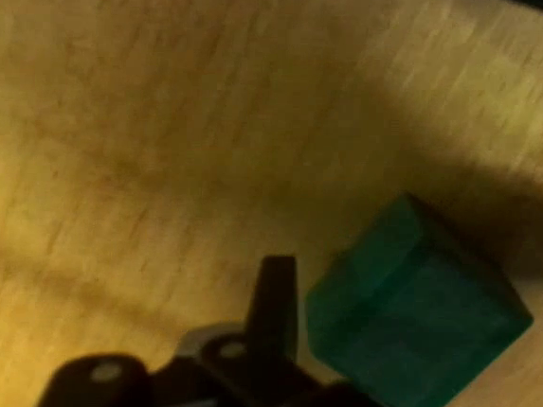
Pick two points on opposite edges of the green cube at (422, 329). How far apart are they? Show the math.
Actual span ≈ 4.4 cm
Edge pixels: (343, 251), (474, 379)
Apparent span = sqrt((474 - 343)^2 + (379 - 251)^2) = 183 px
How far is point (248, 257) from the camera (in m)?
0.17
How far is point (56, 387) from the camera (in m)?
0.10
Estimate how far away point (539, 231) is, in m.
0.17
